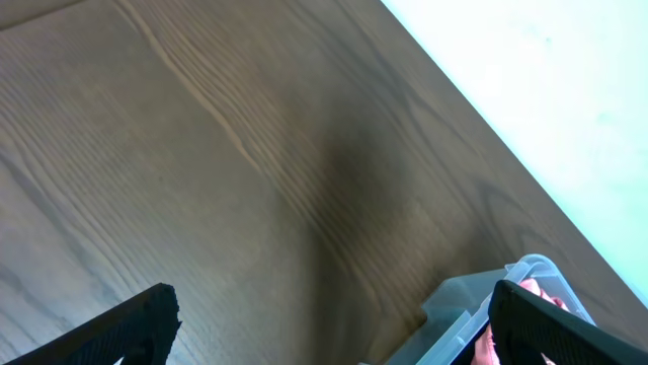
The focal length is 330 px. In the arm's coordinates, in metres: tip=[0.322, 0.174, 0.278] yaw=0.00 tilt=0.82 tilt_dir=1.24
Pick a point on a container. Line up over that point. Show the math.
Container: at (458, 295)
Where the gripper would land: (233, 290)
Offset right in the picture: about 0.260 m
Offset up in the picture: about -0.003 m
Picture right, in the arm's axes = (cos(yaw), sin(yaw)) = (cos(0.00), sin(0.00)) = (1.000, 0.000)
Picture up, in the arm's axes = (-sin(yaw), cos(yaw)) = (0.000, 1.000)
Move = offset right * picture right + offset up * picture up = 0.260 * (1.000, 0.000) + (-0.003) * (0.000, 1.000) = (0.260, -0.003) m
New position = tip + move = (0.322, 0.174) + (0.260, -0.003) = (0.582, 0.171) m
Length of the move = sqrt(0.260^2 + (-0.003)^2) = 0.260 m
Lined up before the move (within 0.02 m)? 0.260 >= 0.02, so no
